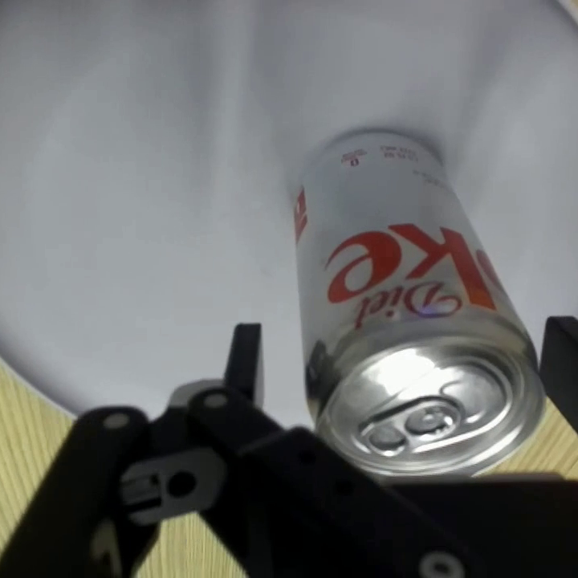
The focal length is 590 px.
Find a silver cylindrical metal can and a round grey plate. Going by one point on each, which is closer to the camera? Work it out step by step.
Silver cylindrical metal can: at (420, 376), depth ≈ 13.1 cm
Round grey plate: at (131, 115), depth ≈ 20.0 cm
Comparison: 13.1 < 20.0
Closer: silver cylindrical metal can
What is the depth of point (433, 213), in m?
0.16
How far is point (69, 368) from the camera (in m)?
0.27
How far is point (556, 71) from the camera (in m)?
0.18
